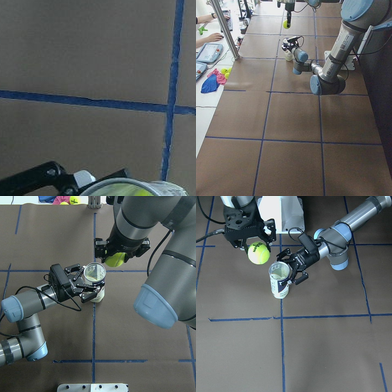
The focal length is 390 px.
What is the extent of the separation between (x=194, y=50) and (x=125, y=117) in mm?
119

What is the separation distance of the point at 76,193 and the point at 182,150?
8.18 inches

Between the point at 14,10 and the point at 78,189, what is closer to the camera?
the point at 78,189

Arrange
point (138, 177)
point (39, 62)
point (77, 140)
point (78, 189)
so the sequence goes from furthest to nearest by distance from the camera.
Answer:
point (39, 62) > point (77, 140) > point (138, 177) > point (78, 189)

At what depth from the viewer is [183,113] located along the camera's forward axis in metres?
0.459

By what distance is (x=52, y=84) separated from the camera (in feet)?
1.691

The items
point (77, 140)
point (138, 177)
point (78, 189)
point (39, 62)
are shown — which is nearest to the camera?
point (78, 189)

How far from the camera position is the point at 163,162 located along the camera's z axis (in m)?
0.456

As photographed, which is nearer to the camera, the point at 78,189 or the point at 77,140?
the point at 78,189

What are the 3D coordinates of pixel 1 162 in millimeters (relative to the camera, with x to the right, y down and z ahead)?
(-122, 82, 518)

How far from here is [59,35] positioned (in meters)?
0.524

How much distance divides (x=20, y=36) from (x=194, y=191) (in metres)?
0.302

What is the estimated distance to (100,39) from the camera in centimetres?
50.6

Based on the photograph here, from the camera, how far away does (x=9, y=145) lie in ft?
1.700

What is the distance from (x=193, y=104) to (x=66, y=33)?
19.0cm

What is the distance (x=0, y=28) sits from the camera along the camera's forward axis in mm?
550

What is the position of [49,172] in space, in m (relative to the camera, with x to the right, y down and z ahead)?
(-0.034, 0.053, 0.284)

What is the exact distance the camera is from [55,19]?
1.736 feet

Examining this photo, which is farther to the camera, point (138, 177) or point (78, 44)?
point (78, 44)

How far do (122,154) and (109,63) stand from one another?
117mm

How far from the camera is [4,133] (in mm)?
523

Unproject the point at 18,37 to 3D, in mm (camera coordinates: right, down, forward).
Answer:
(-104, -80, 541)
